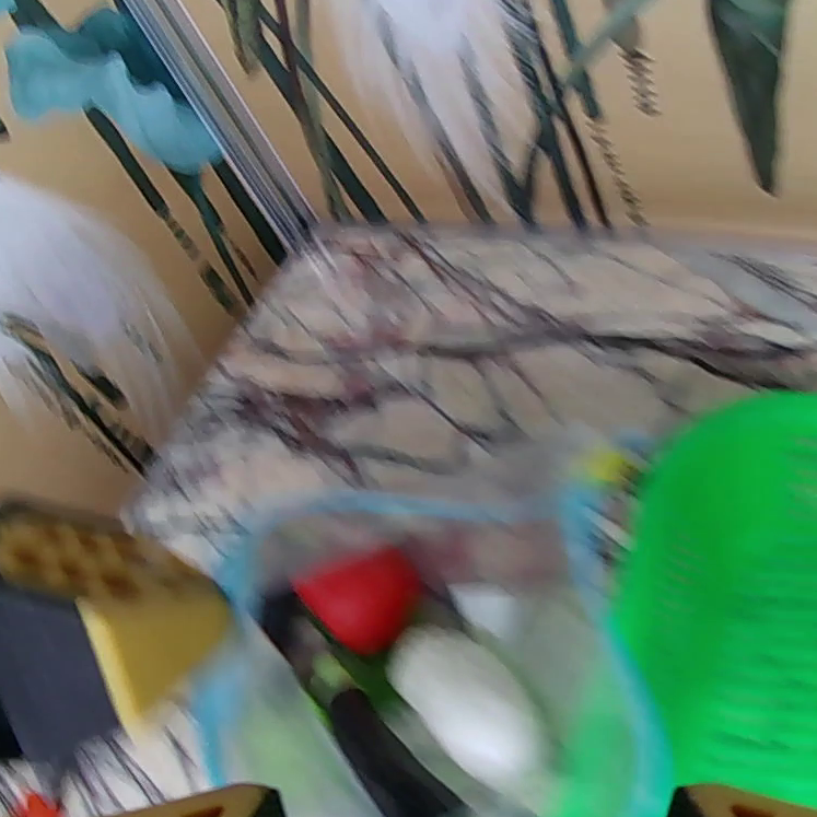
Question: Relative to the gripper, is the green basket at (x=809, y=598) on the left? (yes/no)
Answer: No

Question: Robot, how far forward along the gripper's axis is the green basket from your fingertips (centimetres)? Tell me briefly.
Answer: 22.3 cm more.

